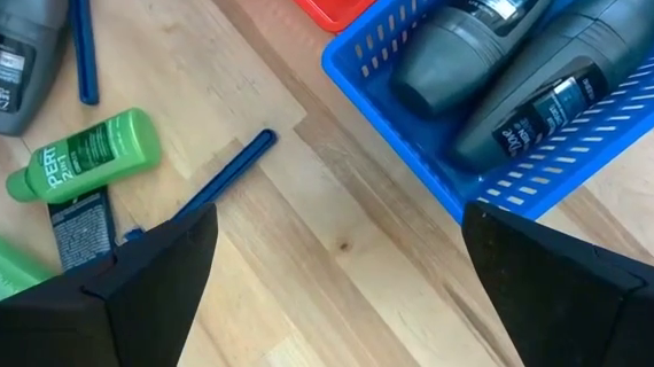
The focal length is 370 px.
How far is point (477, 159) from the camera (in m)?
0.18
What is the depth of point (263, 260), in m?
0.23
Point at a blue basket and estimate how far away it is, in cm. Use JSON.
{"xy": [528, 185], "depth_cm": 17.1}
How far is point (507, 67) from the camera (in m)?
0.18
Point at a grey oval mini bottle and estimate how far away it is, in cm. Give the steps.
Pixel: (592, 46)
Opposite edges: (528, 45), (588, 107)
Span in the image = √((588 − 528)² + (107 − 45)²) = 86 px
Real span ≈ 4.0 cm
Depth = focal length × real span / span in the image = 370 × 4.0 / 86 = 17.2 cm
